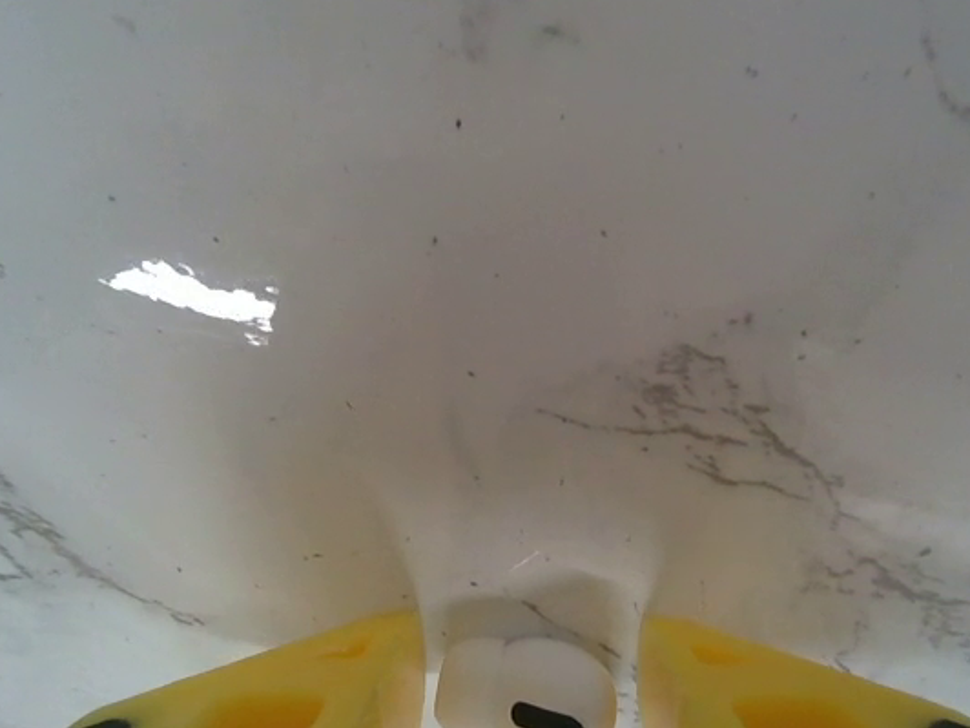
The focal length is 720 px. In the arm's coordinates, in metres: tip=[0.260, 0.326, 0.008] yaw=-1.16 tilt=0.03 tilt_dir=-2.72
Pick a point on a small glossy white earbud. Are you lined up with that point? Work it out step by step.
Small glossy white earbud: at (522, 703)
Spot straight below the gripper: (531, 645)
Error right in the picture ≈ -0.001 m
Error up in the picture ≈ 0.004 m
Picture right, in the arm's axes = (cos(yaw), sin(yaw)) = (cos(-1.16), sin(-1.16)) = (0.399, -0.917)
Picture up, in the arm's axes = (-sin(yaw), cos(yaw)) = (0.917, 0.399)
Move = error right * picture right + error up * picture up = -0.001 * (0.399, -0.917) + 0.004 * (0.917, 0.399) = (0.003, 0.003) m
New position = tip + move = (0.260, 0.326) + (0.003, 0.003) = (0.263, 0.329) m
Length of the move = sqrt(0.003^2 + 0.003^2) = 0.004 m
Lined up (within 0.02 m)? 0.004 < 0.02, so yes
